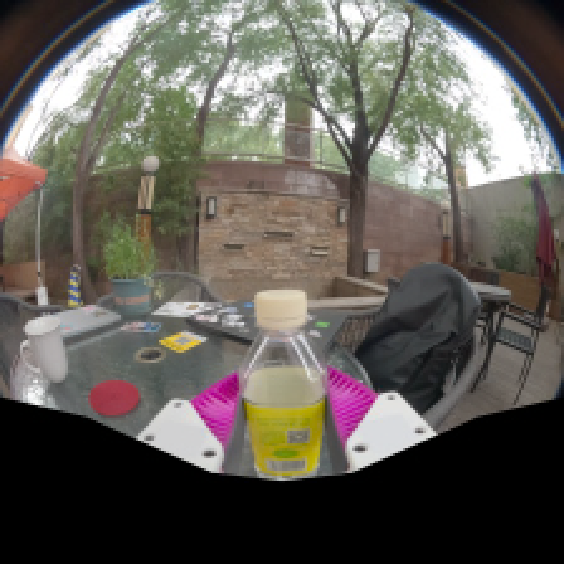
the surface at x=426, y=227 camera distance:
4.10 m
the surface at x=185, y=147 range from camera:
2.26 m
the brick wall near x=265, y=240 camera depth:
3.31 m
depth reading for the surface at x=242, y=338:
0.45 m
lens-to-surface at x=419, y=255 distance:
4.18 m
